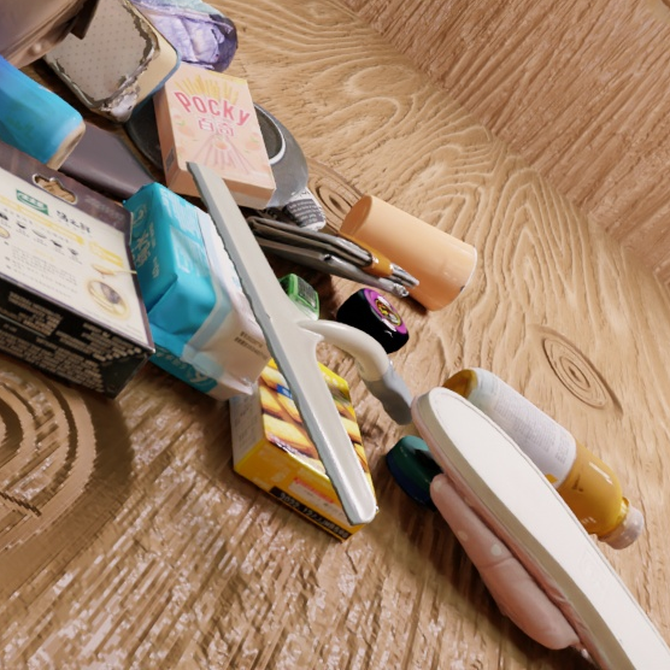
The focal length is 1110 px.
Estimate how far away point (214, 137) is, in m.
0.912
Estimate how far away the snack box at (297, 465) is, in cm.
68.6
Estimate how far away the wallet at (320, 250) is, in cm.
93.6
